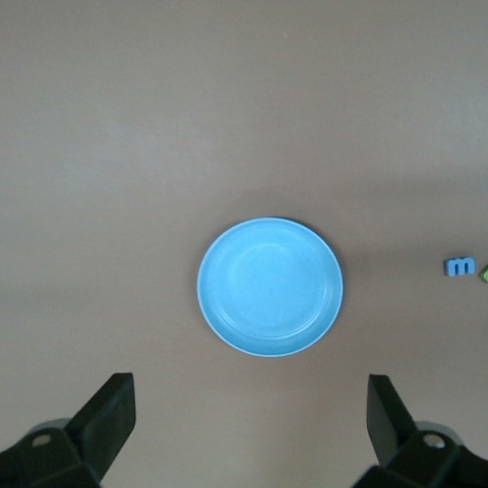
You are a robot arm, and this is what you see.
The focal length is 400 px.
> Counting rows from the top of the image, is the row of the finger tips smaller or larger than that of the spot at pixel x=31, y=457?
Smaller.
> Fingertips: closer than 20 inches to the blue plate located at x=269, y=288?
Yes.
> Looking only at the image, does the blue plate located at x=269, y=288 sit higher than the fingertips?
Yes.
